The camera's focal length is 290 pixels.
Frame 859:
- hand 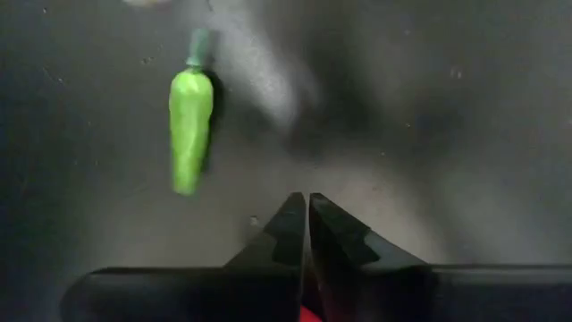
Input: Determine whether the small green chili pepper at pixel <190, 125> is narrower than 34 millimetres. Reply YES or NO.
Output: YES
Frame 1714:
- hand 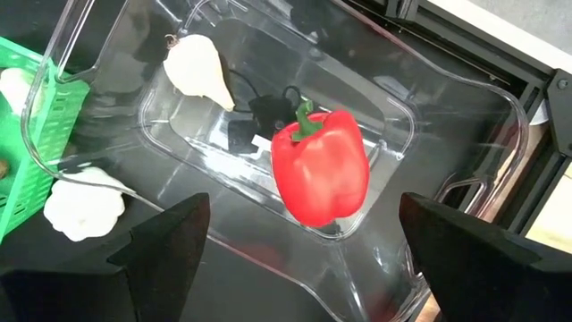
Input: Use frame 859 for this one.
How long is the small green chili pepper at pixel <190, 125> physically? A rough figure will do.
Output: ~69 millimetres
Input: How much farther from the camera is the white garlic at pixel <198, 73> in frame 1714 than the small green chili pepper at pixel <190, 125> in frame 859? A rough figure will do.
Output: 110 millimetres
